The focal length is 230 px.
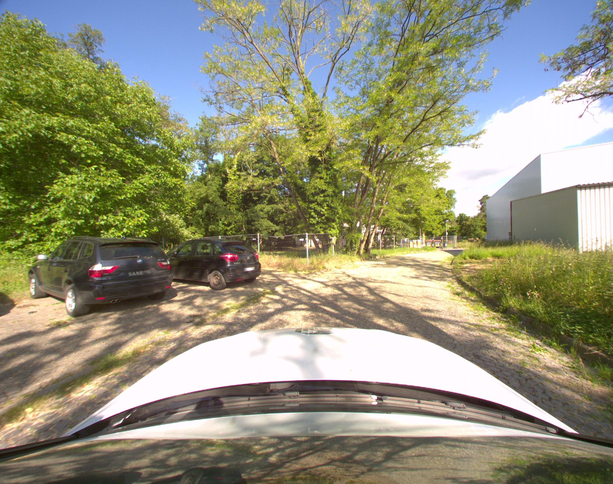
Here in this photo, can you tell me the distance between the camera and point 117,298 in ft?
15.9

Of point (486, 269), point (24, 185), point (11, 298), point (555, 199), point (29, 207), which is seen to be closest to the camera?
point (11, 298)

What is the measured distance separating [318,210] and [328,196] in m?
1.12

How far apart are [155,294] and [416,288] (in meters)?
7.58

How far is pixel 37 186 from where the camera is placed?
11.5 meters

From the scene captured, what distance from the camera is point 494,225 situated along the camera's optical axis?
69.5 m

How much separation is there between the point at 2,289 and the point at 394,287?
1113 centimetres

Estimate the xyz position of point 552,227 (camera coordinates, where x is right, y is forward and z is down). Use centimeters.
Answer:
(1759, 1671, -94)

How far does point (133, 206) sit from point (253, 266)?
819cm

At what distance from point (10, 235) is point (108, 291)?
10.5 m

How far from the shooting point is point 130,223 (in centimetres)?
1107

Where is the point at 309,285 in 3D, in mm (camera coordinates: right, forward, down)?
(-44, 8200, 1588)

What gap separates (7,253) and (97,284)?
31.3 ft

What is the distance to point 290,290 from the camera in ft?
24.6

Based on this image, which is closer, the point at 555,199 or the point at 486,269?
the point at 486,269

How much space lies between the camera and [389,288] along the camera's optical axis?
7.53 meters

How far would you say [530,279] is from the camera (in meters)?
5.15

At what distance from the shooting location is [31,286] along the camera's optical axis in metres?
6.68

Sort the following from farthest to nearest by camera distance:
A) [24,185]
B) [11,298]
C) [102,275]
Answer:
[24,185]
[11,298]
[102,275]

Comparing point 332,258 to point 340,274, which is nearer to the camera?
point 340,274

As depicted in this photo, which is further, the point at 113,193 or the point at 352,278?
the point at 113,193

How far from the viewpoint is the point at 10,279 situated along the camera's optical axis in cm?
656

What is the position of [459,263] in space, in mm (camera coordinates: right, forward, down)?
(9341, 14363, 1417)
